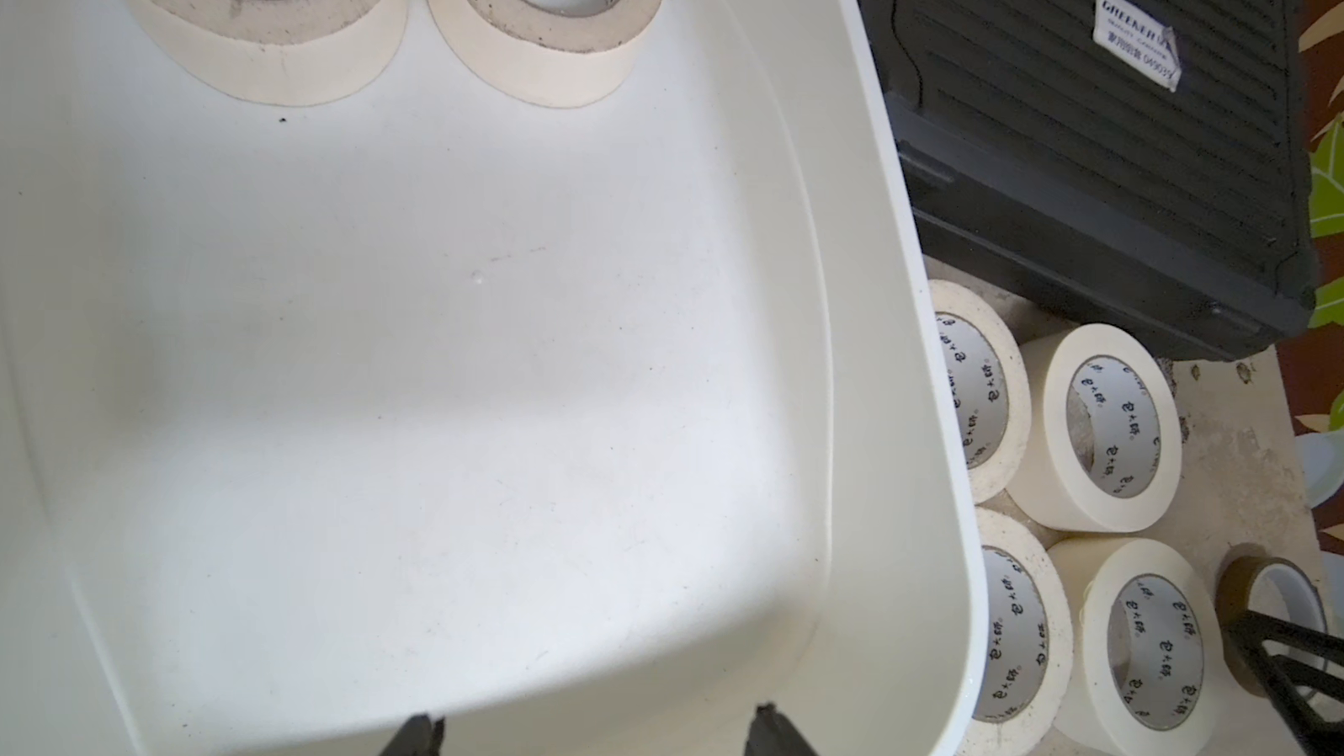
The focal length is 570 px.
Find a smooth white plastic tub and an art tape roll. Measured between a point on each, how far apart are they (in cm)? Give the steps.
Smooth white plastic tub: at (433, 397), depth ≈ 25.5 cm
Art tape roll: at (1107, 414), depth ≈ 37.3 cm
Difference across the image ≈ 40.9 cm
Depth difference = 37.3 - 25.5 = 11.8 cm
Total distance = √(difference across the image² + depth difference²) = √(40.9² + 11.8²) = 42.6 cm
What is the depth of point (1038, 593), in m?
0.303
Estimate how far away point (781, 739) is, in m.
0.087
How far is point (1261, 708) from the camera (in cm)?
39.6
